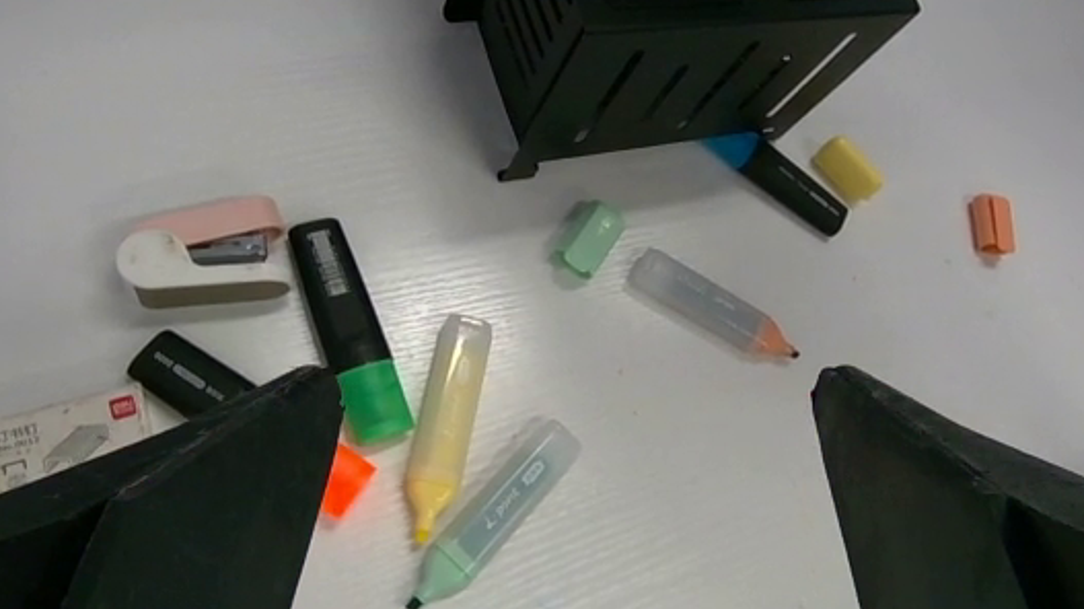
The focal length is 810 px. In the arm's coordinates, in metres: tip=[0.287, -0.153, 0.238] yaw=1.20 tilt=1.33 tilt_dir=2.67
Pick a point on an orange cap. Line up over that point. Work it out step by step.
Orange cap: pixel (350, 468)
Where the gripper would land: (400, 534)
Error right in the picture ≈ -0.024 m
Error up in the picture ≈ 0.024 m
Picture right, in the arm's axes = (cos(yaw), sin(yaw)) = (cos(1.20), sin(1.20)) = (0.362, 0.932)
Picture up, in the arm's axes = (-sin(yaw), cos(yaw)) = (-0.932, 0.362)
Move = error right × picture right + error up × picture up = -0.024 × (0.362, 0.932) + 0.024 × (-0.932, 0.362) = (-0.031, -0.014) m
Target = tip + move = (0.287, -0.153) + (-0.031, -0.014) = (0.256, -0.167) m
Distance to move = √((-0.031)² + (-0.014)²) = 0.034 m
Lined up already (within 0.02 m)? 0.034 ≥ 0.02, so no
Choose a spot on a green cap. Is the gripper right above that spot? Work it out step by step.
Green cap: pixel (379, 414)
Where the gripper would land: (400, 534)
Error right in the picture ≈ -0.016 m
Error up in the picture ≈ 0.046 m
Picture right, in the arm's axes = (cos(yaw), sin(yaw)) = (cos(1.20), sin(1.20)) = (0.362, 0.932)
Picture up, in the arm's axes = (-sin(yaw), cos(yaw)) = (-0.932, 0.362)
Move = error right × picture right + error up × picture up = -0.016 × (0.362, 0.932) + 0.046 × (-0.932, 0.362) = (-0.049, 0.002) m
Target = tip + move = (0.287, -0.153) + (-0.049, 0.002) = (0.238, -0.151) m
Distance to move = √((-0.049)² + 0.002²) = 0.049 m
Lined up (within 0.02 m)? 0.049 ≥ 0.02, so no
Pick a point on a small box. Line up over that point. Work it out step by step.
Small box: pixel (46, 441)
Where the gripper would land: (400, 534)
Error right in the picture ≈ -0.134 m
Error up in the picture ≈ 0.024 m
Picture right, in the arm's axes = (cos(yaw), sin(yaw)) = (cos(1.20), sin(1.20)) = (0.362, 0.932)
Picture up, in the arm's axes = (-sin(yaw), cos(yaw)) = (-0.932, 0.362)
Move = error right × picture right + error up × picture up = -0.134 × (0.362, 0.932) + 0.024 × (-0.932, 0.362) = (-0.071, -0.116) m
Target = tip + move = (0.287, -0.153) + (-0.071, -0.116) = (0.216, -0.269) m
Distance to move = √((-0.071)² + (-0.116)²) = 0.136 m
Lined up already (within 0.02 m)? 0.136 ≥ 0.02, so no
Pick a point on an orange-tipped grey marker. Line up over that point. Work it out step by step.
Orange-tipped grey marker: pixel (657, 276)
Where the gripper would land: (400, 534)
Error right in the picture ≈ 0.119 m
Error up in the picture ≈ 0.135 m
Picture right, in the arm's axes = (cos(yaw), sin(yaw)) = (cos(1.20), sin(1.20)) = (0.362, 0.932)
Picture up, in the arm's axes = (-sin(yaw), cos(yaw)) = (-0.932, 0.362)
Move = error right × picture right + error up × picture up = 0.119 × (0.362, 0.932) + 0.135 × (-0.932, 0.362) = (-0.083, 0.160) m
Target = tip + move = (0.287, -0.153) + (-0.083, 0.160) = (0.204, 0.007) m
Distance to move = √((-0.083)² + 0.160²) = 0.180 m
Lined up already (within 0.02 m)? 0.180 ≥ 0.02, so no
